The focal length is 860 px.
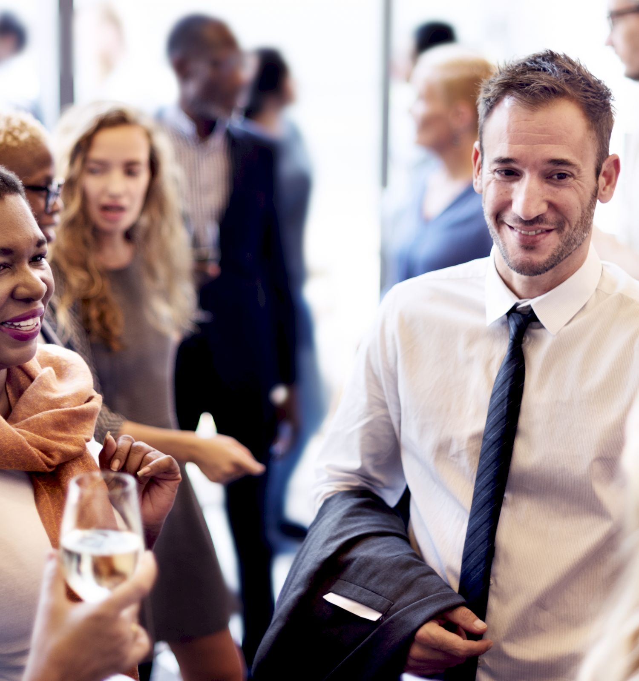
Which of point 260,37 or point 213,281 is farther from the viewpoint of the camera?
point 260,37

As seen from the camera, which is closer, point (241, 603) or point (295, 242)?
point (241, 603)

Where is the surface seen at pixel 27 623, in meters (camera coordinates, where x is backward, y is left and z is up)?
(-1.11, 0.38, -0.37)

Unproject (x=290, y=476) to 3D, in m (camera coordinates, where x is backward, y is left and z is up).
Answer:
(-3.63, 0.12, -0.58)

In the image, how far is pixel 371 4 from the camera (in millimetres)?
3740

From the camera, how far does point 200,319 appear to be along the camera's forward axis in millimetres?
2648

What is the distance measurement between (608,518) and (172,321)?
1.23 metres

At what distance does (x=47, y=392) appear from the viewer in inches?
48.8

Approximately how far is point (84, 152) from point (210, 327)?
82cm

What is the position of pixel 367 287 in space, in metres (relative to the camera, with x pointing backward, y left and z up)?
(-4.25, -0.24, 0.27)

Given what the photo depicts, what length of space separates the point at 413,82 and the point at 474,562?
1.75 metres

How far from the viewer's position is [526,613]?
1.34 meters

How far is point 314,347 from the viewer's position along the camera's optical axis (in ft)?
12.1

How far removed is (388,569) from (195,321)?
148 cm

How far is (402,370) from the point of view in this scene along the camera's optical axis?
4.91 feet

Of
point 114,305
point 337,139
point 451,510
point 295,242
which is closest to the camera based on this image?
point 451,510

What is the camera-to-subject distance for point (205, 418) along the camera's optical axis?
2893 mm

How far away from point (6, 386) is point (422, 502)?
27.7 inches

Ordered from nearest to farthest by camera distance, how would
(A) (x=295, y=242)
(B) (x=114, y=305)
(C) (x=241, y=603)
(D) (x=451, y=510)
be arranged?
(D) (x=451, y=510), (B) (x=114, y=305), (C) (x=241, y=603), (A) (x=295, y=242)

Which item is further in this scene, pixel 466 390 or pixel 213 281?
pixel 213 281

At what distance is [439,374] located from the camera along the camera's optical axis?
1.47m

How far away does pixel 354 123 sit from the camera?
3965 millimetres

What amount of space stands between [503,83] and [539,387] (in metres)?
0.49
